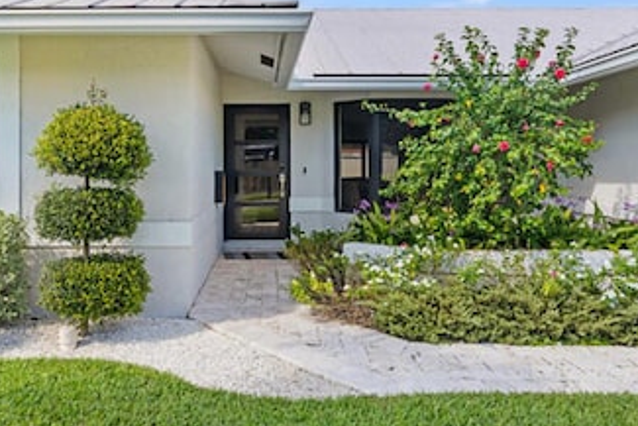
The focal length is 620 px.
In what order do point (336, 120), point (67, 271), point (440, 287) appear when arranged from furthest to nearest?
point (336, 120) → point (440, 287) → point (67, 271)

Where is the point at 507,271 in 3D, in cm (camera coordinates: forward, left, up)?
(679, -195, -59)

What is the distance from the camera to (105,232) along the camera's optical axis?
5.60 meters

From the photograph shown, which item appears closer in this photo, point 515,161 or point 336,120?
point 515,161

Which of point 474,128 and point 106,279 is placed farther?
point 474,128

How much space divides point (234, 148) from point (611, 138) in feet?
21.0

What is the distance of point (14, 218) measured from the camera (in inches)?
232

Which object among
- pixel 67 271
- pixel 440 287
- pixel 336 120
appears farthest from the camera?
pixel 336 120

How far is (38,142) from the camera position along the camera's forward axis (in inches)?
221

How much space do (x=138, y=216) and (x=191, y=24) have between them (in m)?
1.91

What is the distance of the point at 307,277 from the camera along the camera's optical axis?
7.59 meters

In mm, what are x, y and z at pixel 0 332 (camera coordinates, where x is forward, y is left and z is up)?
(5795, 3058, -1144)

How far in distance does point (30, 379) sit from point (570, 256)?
551 cm

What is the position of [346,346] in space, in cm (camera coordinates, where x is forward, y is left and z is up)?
(579, -23, -119)

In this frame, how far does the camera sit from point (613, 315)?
622 centimetres

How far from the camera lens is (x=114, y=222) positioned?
5620mm

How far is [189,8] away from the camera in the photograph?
18.3 ft

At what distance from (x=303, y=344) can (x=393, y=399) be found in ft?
4.88

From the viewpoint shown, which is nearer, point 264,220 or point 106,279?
point 106,279

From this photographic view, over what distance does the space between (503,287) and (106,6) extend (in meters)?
4.71

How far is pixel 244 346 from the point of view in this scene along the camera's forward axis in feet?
18.8

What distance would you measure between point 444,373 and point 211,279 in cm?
437

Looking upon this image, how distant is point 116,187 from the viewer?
5841 mm
